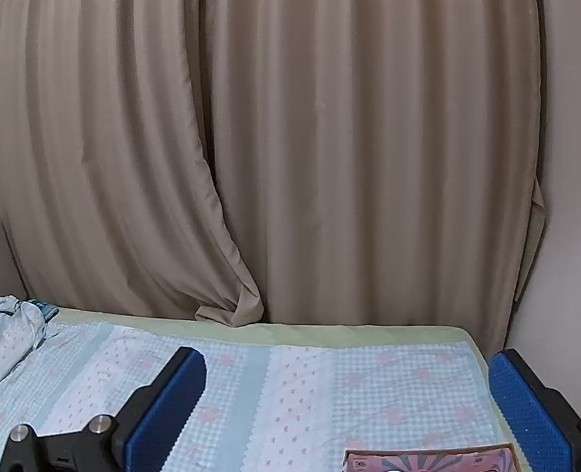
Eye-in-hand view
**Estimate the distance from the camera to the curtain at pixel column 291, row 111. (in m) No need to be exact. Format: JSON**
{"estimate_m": 0.87}

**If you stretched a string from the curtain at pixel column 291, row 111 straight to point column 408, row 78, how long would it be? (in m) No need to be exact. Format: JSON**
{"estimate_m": 0.33}

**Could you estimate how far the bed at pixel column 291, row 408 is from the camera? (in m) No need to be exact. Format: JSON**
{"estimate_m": 0.72}

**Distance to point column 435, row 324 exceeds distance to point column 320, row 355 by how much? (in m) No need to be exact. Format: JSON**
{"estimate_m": 0.19}

